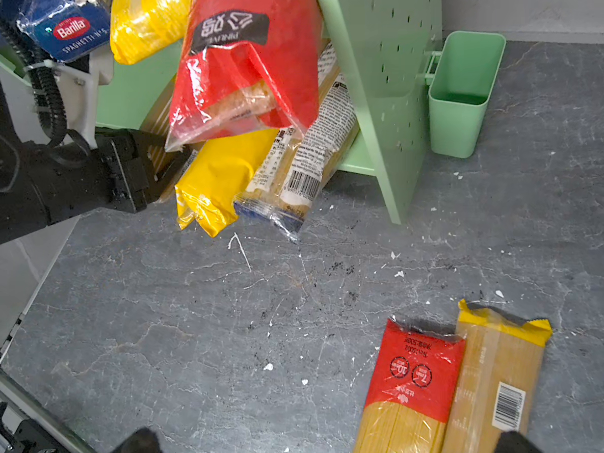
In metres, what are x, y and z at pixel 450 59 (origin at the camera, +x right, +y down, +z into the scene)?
(0.179, -0.184, 0.405)

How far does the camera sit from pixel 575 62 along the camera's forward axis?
1.400 feet

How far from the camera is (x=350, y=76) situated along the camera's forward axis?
23.6 cm

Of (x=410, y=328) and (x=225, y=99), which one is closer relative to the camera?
(x=225, y=99)

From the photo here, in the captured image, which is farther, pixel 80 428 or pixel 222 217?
pixel 80 428

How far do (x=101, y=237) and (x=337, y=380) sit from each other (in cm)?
48.4

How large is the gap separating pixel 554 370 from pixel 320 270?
0.912ft

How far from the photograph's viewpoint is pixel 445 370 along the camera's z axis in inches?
12.72

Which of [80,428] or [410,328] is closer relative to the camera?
[410,328]

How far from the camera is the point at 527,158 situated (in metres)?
0.403

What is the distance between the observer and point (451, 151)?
42.4cm

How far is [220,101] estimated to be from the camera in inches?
6.97

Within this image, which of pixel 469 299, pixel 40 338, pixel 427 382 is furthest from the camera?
pixel 40 338

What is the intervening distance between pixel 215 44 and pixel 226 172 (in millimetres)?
198

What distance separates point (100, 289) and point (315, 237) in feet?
1.228

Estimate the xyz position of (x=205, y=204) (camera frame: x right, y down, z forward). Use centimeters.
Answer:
(-9.4, -1.9, 35.1)

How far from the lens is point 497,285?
1.193 feet

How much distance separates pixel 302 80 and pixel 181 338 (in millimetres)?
421

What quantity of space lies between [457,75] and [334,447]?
17.17 inches

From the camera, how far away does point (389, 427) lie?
12.86 inches

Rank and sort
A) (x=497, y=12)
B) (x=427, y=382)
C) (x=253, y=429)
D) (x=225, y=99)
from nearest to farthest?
(x=225, y=99) < (x=427, y=382) < (x=253, y=429) < (x=497, y=12)

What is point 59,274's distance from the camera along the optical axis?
25.25 inches

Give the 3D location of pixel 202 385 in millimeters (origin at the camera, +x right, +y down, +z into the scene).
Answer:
(-129, 198, 454)
